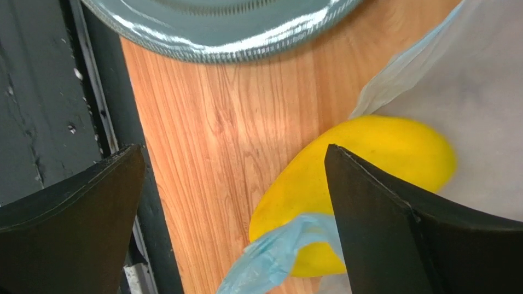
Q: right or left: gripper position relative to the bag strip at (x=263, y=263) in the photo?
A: left
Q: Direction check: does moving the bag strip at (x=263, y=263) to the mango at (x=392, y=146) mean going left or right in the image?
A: right
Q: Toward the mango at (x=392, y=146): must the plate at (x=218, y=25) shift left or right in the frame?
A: right
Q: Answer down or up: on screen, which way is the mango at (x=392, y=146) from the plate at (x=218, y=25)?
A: down
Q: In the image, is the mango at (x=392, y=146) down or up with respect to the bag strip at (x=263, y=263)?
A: up
